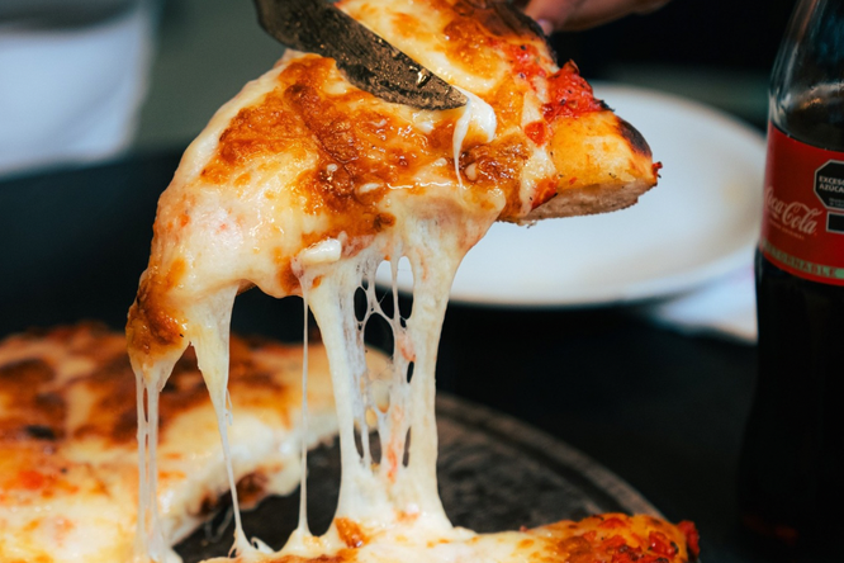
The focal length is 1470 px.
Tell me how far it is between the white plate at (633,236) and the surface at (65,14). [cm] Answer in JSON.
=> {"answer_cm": 39.6}
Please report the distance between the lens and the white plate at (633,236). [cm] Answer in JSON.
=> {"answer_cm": 84.6}
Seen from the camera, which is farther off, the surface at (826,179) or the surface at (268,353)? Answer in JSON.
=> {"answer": "surface at (268,353)"}
